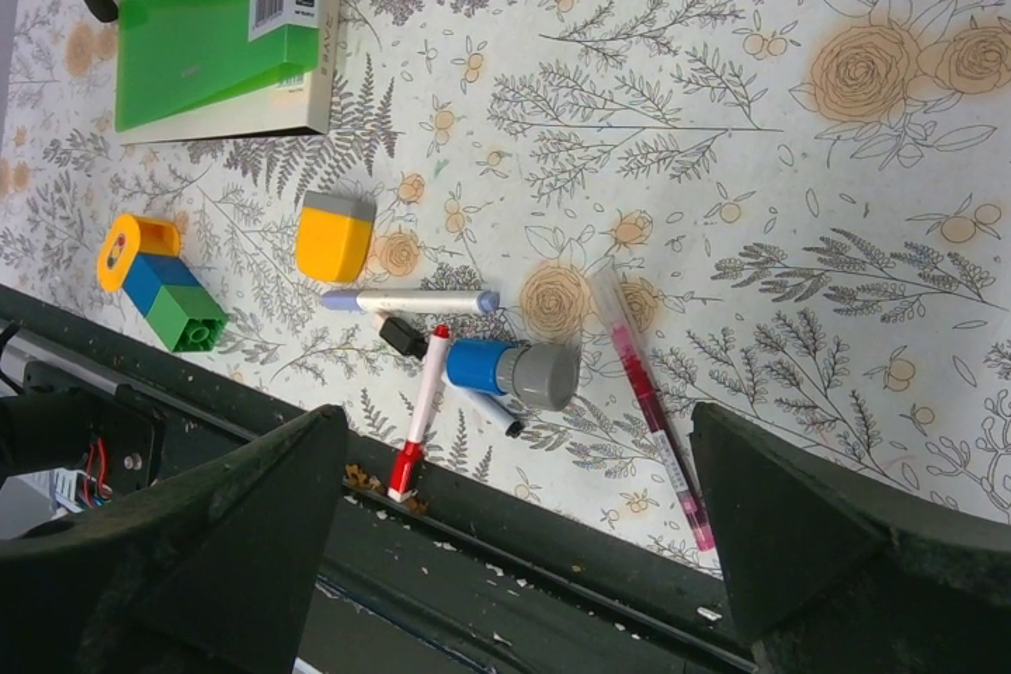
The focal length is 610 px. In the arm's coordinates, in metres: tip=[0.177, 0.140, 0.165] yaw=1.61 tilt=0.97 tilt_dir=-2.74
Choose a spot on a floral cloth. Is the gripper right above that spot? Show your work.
Floral cloth: pixel (823, 167)
Spot straight below the gripper: (676, 382)
Offset right in the image ≈ 0.065 m
Offset up in the image ≈ 0.096 m
Image right, in the arm's axes = (cos(yaw), sin(yaw)) = (cos(1.61), sin(1.61)) = (-0.039, 0.999)
Image up, in the arm's axes = (-sin(yaw), cos(yaw)) = (-0.999, -0.039)
Move = offset right · image right + offset up · image up = 0.065 · (-0.039, 0.999) + 0.096 · (-0.999, -0.039) = (-0.098, 0.061) m
Target = tip + move = (0.177, 0.140) + (-0.098, 0.061) = (0.079, 0.201) m
Distance to move = √((-0.098)² + 0.061²) = 0.115 m
Lined up (within 0.02 m)? 0.115 ≥ 0.02, so no
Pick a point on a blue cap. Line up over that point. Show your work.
Blue cap: pixel (476, 354)
Spot straight below the gripper: (676, 382)
Offset right in the image ≈ -0.098 m
Offset up in the image ≈ 0.014 m
Image right, in the arm's axes = (cos(yaw), sin(yaw)) = (cos(1.61), sin(1.61)) = (-0.039, 0.999)
Image up, in the arm's axes = (-sin(yaw), cos(yaw)) = (-0.999, -0.039)
Move = offset right · image right + offset up · image up = -0.098 · (-0.039, 0.999) + 0.014 · (-0.999, -0.039) = (-0.010, -0.098) m
Target = tip + move = (0.177, 0.140) + (-0.010, -0.098) = (0.167, 0.042) m
Distance to move = √((-0.010)² + (-0.098)²) = 0.099 m
Lined up to begin with (within 0.02 m)? 0.099 ≥ 0.02, so no
